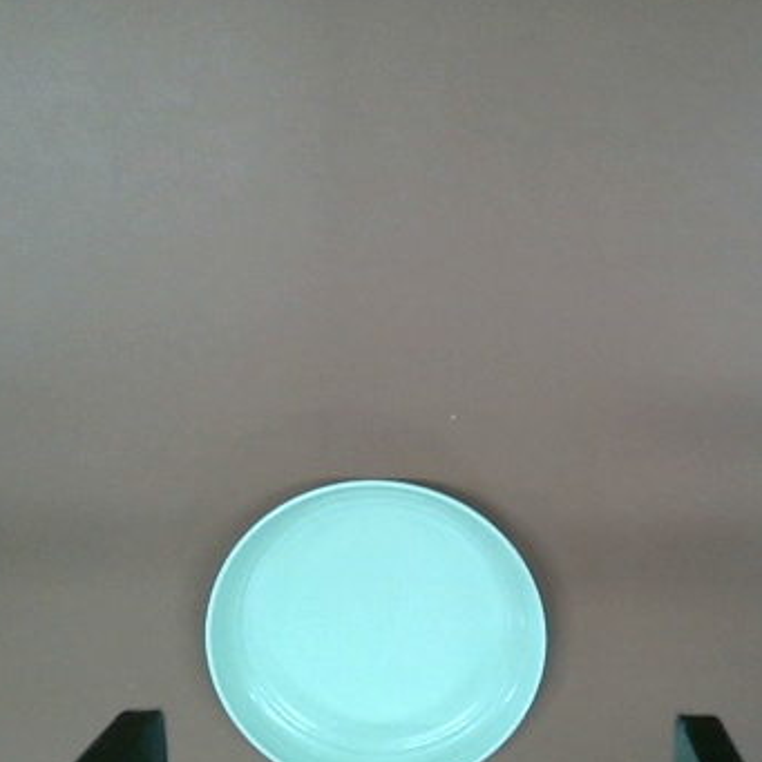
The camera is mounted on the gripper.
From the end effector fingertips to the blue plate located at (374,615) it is thirty-seven centimetres.
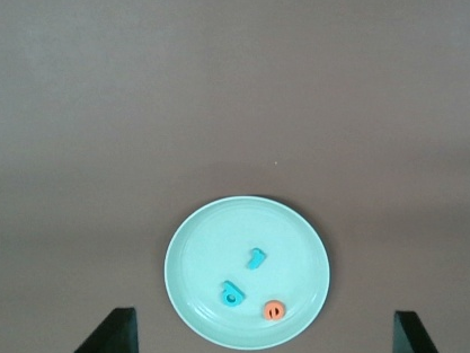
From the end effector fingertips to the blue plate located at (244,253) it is thirty-eight centimetres.
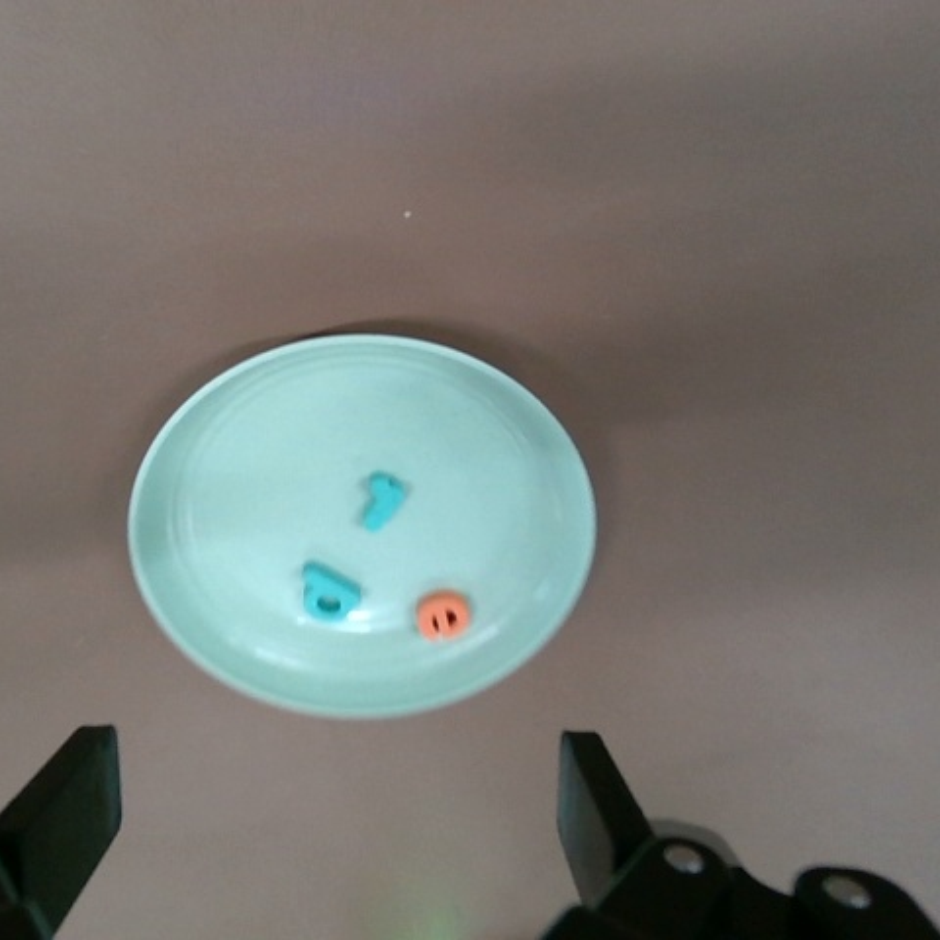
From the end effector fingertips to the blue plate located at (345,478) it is eighteen centimetres.
